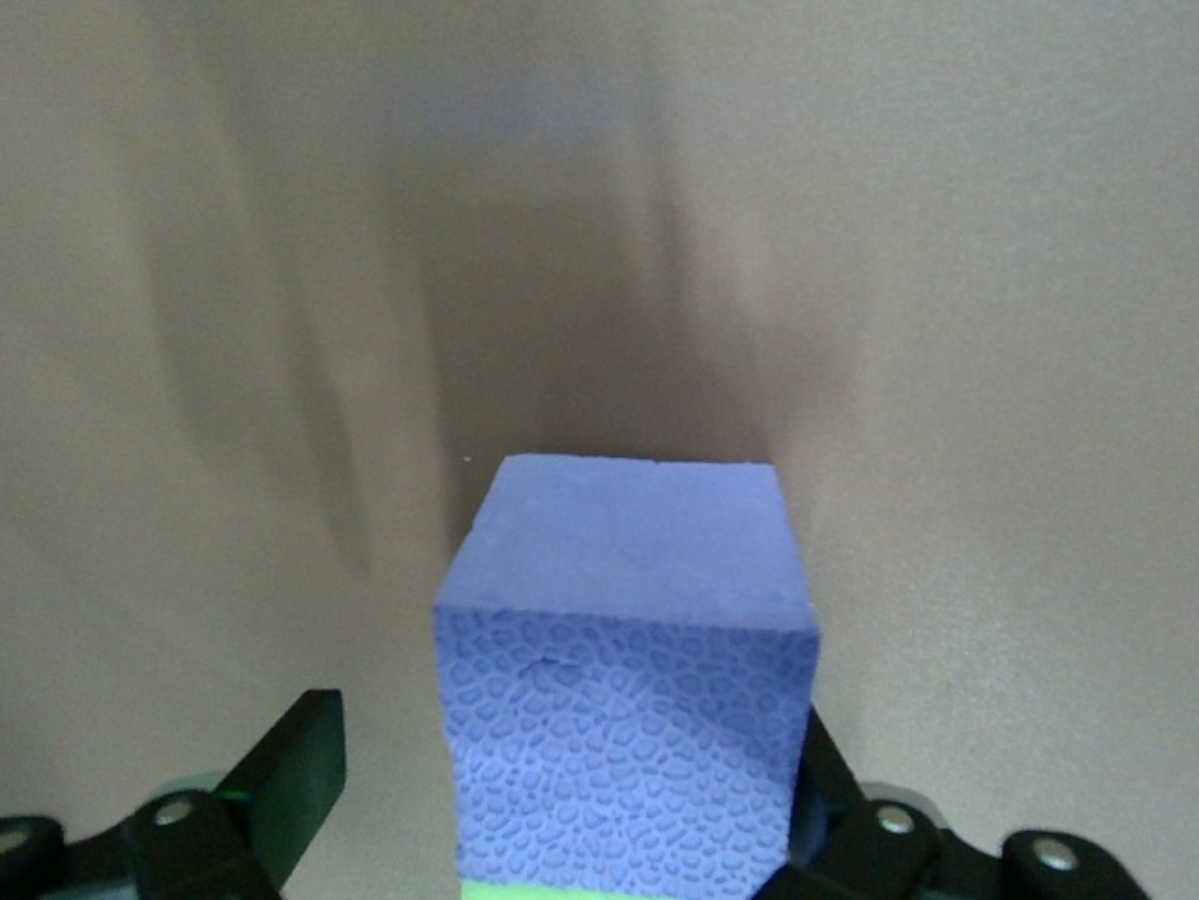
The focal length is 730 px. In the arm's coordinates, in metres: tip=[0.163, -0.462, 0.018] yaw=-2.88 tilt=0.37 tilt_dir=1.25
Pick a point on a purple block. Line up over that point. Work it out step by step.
Purple block: at (630, 617)
Going straight down, the gripper lands at: (559, 732)
Offset right in the image ~ 0.022 m
Offset up in the image ~ 0.056 m
Image right, in the arm's axes = (cos(yaw), sin(yaw)) = (cos(-2.88), sin(-2.88)) = (-0.966, -0.259)
Image up, in the arm's axes = (-sin(yaw), cos(yaw)) = (0.259, -0.966)
Move = offset right * image right + offset up * image up = 0.022 * (-0.966, -0.259) + 0.056 * (0.259, -0.966) = (-0.007, -0.060) m
Target = tip + move = (0.163, -0.462) + (-0.007, -0.060) = (0.156, -0.522) m
Length of the move = sqrt((-0.007)**2 + (-0.060)**2) = 0.060 m
Lined up to begin with (within 0.02 m)? 0.060 >= 0.02, so no
